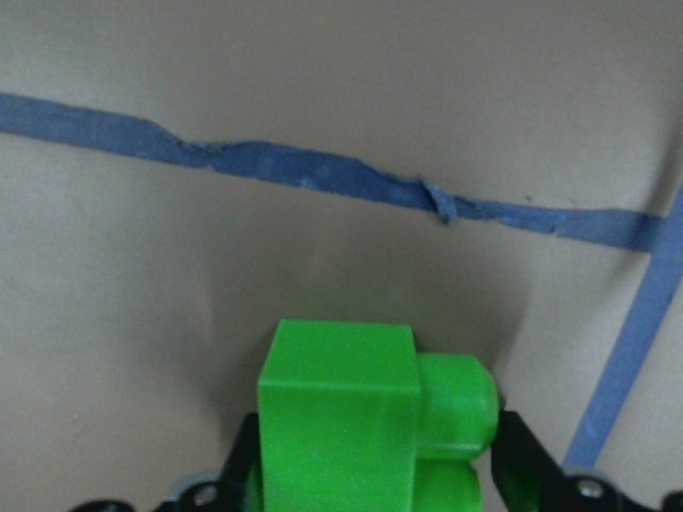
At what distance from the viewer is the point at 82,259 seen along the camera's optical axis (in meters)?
0.140

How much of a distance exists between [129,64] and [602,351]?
14.6 centimetres

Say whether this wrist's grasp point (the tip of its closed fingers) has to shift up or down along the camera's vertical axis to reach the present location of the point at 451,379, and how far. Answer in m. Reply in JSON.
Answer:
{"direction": "up", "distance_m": 0.027}

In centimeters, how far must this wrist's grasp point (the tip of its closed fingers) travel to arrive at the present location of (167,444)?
6.9

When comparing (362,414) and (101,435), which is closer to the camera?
(362,414)

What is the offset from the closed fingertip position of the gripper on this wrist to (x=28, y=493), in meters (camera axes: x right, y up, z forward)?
(-0.123, -0.026, 0.014)

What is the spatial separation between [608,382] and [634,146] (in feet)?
0.221

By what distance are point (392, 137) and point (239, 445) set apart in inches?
3.51

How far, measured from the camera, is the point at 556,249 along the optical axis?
130mm

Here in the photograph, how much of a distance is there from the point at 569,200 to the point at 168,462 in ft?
0.482

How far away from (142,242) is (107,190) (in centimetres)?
1.6

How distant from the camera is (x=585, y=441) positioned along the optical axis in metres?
0.150

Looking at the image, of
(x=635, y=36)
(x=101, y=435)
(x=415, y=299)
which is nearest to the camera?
(x=635, y=36)

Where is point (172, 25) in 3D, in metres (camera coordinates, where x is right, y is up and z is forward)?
(-0.041, 0.055, 0.117)

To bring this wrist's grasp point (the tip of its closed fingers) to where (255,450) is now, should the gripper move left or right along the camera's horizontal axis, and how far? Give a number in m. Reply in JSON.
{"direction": "left", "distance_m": 0.035}

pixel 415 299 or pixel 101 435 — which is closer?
pixel 415 299

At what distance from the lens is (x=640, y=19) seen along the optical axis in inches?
4.33

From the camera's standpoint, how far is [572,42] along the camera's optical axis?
113 millimetres

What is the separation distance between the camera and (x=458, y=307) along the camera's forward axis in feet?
0.451

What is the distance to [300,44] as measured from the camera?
0.383 feet

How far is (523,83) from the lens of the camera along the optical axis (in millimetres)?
116

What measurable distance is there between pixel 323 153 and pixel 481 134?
39mm

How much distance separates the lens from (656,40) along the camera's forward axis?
0.365 feet

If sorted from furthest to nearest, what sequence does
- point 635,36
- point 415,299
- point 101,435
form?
point 101,435 > point 415,299 > point 635,36

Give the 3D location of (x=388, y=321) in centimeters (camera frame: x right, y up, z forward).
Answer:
(1.3, -1.9, 14.0)

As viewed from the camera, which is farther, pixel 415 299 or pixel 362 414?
pixel 415 299

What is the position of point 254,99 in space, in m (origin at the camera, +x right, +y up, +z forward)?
(-0.022, 0.038, 0.122)
